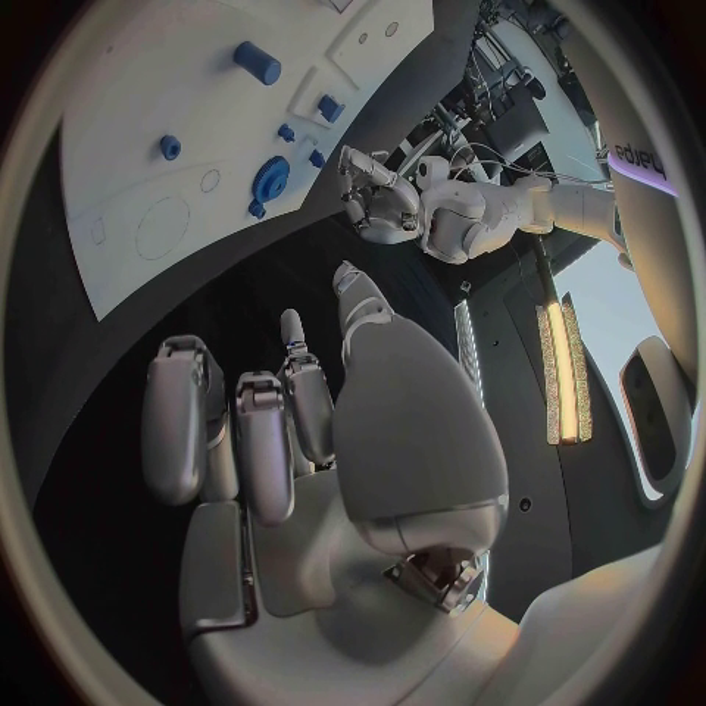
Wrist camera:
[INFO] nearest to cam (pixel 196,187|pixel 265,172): Pixel 196,187
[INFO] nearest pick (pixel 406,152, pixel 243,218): Pixel 243,218
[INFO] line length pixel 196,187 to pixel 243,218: 4.6 inches
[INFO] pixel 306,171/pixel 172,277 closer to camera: Pixel 172,277
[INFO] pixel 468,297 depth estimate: 98.9 inches
